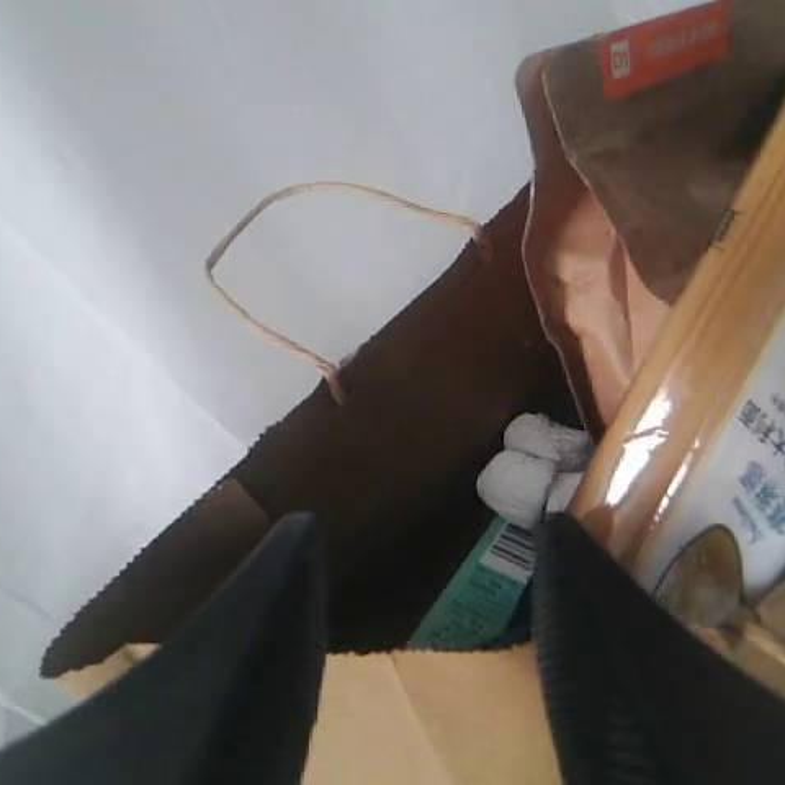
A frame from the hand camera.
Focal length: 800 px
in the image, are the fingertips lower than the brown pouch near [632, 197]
Yes.
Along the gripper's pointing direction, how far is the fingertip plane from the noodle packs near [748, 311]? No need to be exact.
Still 0.06 metres.
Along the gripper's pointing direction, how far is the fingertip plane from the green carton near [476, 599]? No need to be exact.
Still 0.13 metres.
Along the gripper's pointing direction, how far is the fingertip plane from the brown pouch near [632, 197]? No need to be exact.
Still 0.10 metres.
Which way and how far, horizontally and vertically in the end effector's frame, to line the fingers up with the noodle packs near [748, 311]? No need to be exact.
To line the gripper up with the noodle packs near [748, 311] in its own frame, it should move 0.07 metres right and 0.02 metres up.
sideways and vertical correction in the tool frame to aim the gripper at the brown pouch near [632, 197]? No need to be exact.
Aligning the claw with the brown pouch near [632, 197] in gripper coordinates takes 0.05 metres right and 0.04 metres up.
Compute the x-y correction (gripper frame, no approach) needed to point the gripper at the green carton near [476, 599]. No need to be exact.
The alignment correction needed for the green carton near [476, 599] in the tool frame is 0.02 metres right and 0.10 metres down.
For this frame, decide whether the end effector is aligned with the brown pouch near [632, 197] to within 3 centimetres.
no
